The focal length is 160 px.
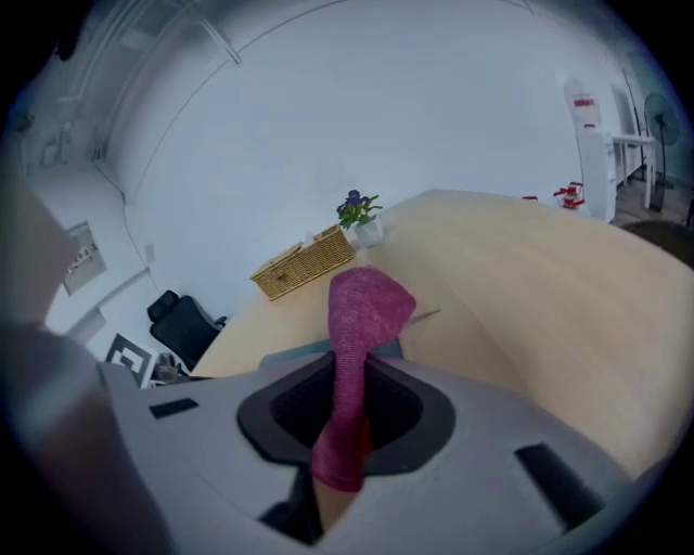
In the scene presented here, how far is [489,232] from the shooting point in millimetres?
239

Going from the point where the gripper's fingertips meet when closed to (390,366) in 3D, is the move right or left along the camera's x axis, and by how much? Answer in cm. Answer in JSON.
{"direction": "right", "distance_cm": 3.1}

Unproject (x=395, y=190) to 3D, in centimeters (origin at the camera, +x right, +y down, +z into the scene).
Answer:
(25.6, -44.4, 80.9)

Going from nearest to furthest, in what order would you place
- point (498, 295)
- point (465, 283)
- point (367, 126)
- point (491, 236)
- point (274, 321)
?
point (498, 295) → point (465, 283) → point (491, 236) → point (274, 321) → point (367, 126)

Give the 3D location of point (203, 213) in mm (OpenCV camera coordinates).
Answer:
(-1056, -434, 920)

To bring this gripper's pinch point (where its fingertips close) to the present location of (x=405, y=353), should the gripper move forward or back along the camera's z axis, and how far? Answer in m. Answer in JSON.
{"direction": "forward", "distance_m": 0.047}

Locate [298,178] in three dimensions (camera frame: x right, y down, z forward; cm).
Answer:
(-27.4, -52.4, 81.5)

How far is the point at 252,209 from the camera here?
2.976 ft

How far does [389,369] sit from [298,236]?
0.992 metres

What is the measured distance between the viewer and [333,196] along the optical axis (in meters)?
0.854

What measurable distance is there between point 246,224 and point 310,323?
98.5 cm

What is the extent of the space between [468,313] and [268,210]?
1.066 m

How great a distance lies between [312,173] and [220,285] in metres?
1.189

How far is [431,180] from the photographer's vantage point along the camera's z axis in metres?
0.759

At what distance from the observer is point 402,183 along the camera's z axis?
0.789 m

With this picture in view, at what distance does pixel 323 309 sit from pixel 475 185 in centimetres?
104.9

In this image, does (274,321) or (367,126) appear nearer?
(274,321)

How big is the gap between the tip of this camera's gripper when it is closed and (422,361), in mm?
90

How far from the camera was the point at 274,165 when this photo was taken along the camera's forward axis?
0.782 m

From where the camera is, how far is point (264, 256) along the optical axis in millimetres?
1052

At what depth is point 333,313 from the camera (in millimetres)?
114

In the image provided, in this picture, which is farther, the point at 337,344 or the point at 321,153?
the point at 321,153

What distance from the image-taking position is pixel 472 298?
0.532 feet

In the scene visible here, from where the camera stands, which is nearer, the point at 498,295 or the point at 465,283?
the point at 498,295

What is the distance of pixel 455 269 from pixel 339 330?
204 millimetres

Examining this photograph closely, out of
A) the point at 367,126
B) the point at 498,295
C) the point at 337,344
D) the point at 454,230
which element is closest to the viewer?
the point at 337,344

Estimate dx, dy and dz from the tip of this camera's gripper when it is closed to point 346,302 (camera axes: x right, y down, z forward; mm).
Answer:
(6, -31, 8)
